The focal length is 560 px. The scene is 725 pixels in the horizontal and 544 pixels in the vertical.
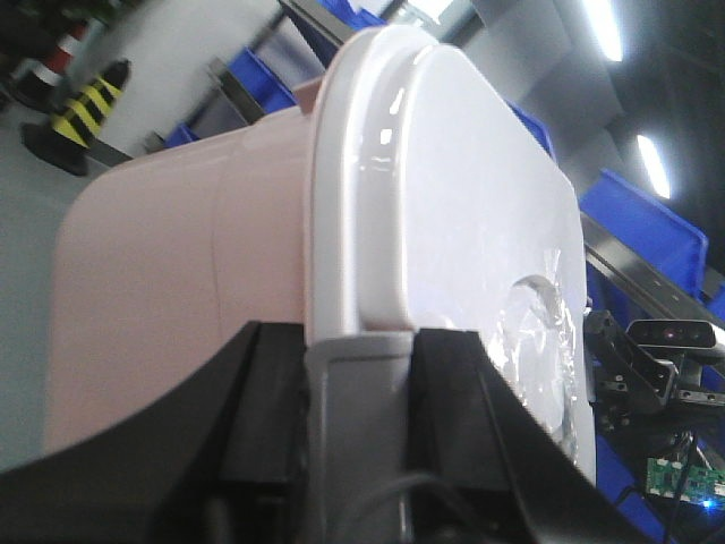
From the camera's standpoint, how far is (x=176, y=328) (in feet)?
0.595

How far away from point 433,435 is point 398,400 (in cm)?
2.1

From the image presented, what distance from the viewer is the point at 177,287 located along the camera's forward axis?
0.597ft

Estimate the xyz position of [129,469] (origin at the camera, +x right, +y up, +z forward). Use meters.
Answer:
(-0.026, -0.026, 0.067)

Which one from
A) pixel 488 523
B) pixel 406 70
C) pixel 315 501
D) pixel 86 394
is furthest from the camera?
pixel 86 394

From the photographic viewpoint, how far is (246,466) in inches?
3.05

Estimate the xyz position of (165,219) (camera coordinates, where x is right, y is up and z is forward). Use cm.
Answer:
(-6.3, 0.9, 19.3)

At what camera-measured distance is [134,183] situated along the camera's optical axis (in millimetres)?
220

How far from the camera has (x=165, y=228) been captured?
0.191 metres

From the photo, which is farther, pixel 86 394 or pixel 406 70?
pixel 86 394

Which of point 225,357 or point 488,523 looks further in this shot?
point 225,357

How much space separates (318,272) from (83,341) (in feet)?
0.445

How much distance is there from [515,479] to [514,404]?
0.063 ft

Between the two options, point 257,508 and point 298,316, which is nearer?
point 257,508

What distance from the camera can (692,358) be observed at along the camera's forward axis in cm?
40.2

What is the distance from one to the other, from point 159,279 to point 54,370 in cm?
7.4

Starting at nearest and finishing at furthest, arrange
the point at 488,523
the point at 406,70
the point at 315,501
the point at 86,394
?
the point at 488,523 < the point at 315,501 < the point at 406,70 < the point at 86,394

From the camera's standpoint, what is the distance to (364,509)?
0.311 feet

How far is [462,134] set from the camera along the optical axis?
0.549 ft

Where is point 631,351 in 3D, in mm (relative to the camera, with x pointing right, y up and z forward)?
(195, -73, 389)

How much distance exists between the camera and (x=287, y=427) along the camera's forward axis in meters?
0.084
